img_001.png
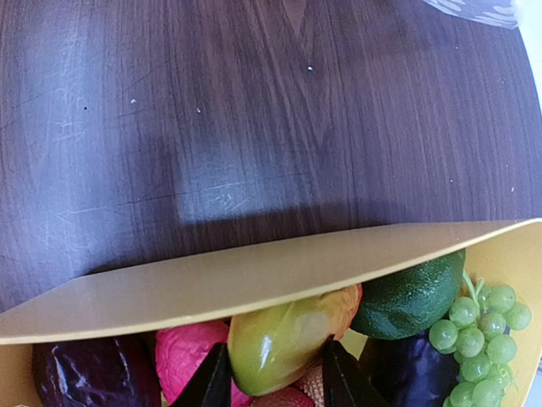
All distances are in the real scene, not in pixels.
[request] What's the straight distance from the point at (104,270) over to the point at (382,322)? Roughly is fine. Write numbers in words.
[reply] seventeen centimetres
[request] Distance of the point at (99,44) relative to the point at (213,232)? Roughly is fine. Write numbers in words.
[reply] fourteen centimetres
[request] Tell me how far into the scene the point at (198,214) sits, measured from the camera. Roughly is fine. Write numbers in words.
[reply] seventeen centimetres
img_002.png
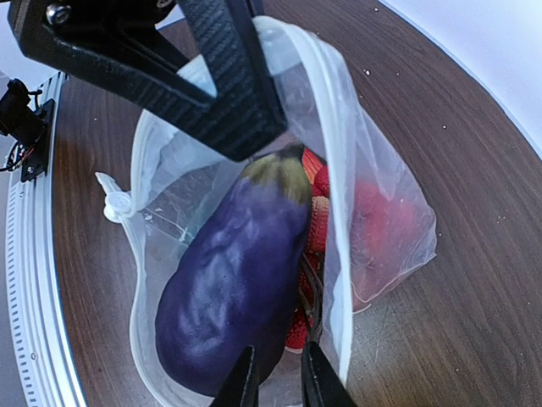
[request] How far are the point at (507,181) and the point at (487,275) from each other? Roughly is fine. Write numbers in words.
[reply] fourteen centimetres
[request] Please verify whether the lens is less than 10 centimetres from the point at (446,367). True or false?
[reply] false
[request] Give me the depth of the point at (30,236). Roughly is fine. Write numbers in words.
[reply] thirty-four centimetres
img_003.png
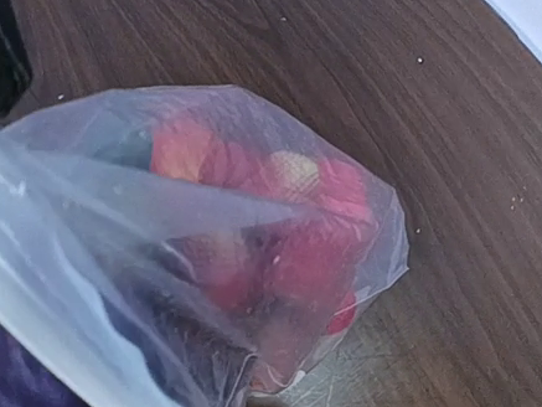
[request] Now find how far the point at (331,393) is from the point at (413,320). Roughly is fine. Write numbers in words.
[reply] seven centimetres
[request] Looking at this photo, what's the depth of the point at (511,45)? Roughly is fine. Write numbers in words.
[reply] thirty-six centimetres
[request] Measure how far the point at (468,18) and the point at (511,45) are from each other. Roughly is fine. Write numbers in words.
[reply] five centimetres
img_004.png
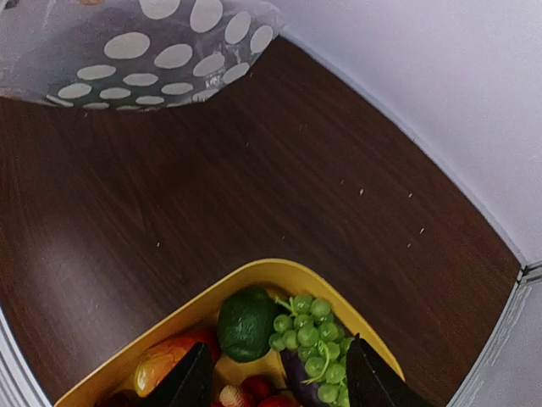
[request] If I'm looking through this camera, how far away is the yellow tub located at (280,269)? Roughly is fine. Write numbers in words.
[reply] twenty-five centimetres
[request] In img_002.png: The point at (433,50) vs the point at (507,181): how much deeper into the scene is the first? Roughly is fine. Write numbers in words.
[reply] eleven centimetres
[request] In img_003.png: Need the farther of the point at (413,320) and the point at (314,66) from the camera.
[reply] the point at (314,66)
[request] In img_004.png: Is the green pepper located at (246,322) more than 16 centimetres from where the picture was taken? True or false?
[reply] true
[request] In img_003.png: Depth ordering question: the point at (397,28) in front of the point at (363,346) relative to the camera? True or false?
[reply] false
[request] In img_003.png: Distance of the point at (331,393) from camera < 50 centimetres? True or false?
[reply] true
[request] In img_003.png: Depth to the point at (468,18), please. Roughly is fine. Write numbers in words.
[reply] thirty-six centimetres
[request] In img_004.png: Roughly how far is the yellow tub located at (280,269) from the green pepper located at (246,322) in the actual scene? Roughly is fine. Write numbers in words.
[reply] six centimetres
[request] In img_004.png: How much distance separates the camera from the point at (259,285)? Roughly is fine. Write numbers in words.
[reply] twenty-nine centimetres
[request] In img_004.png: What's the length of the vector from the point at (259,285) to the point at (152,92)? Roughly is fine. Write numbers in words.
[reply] twenty-one centimetres
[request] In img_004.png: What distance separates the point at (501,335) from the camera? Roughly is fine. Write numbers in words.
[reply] thirty-four centimetres
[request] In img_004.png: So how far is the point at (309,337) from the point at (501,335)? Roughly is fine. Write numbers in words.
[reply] thirty-eight centimetres
